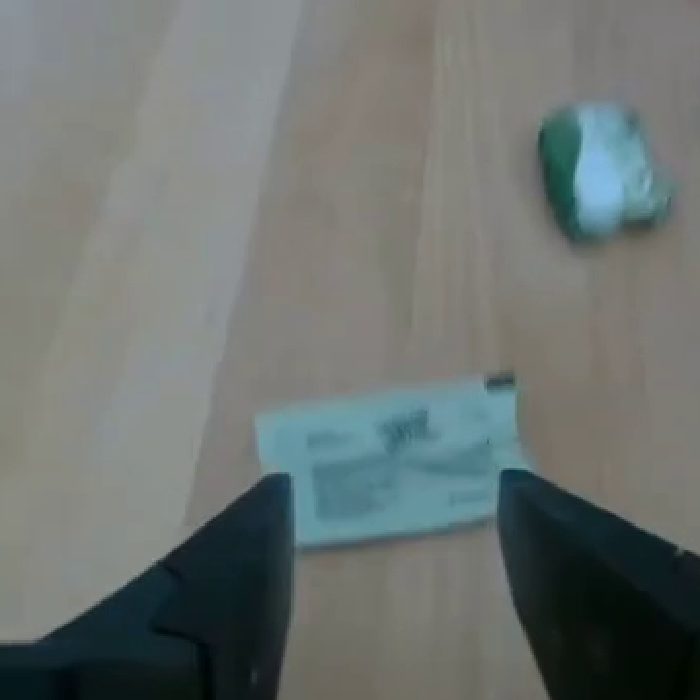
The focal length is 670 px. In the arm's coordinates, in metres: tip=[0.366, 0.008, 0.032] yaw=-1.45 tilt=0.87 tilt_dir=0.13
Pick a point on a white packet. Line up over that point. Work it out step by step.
White packet: pixel (391, 460)
Going straight down, the gripper lands at: (380, 555)
Error right in the image ~ 0.003 m
Error up in the image ~ 0.021 m
Image right, in the arm's axes = (cos(yaw), sin(yaw)) = (cos(-1.45), sin(-1.45)) = (0.121, -0.993)
Image up, in the arm's axes = (-sin(yaw), cos(yaw)) = (0.993, 0.121)
Move = error right * image right + error up * image up = 0.003 * (0.121, -0.993) + 0.021 * (0.993, 0.121) = (0.021, 0.000) m
Target = tip + move = (0.366, 0.008) + (0.021, 0.000) = (0.387, 0.008) m
Distance to move = sqrt(0.021**2 + 0.000**2) = 0.021 m
Lined up before moving (within 0.02 m)? 0.021 >= 0.02, so no
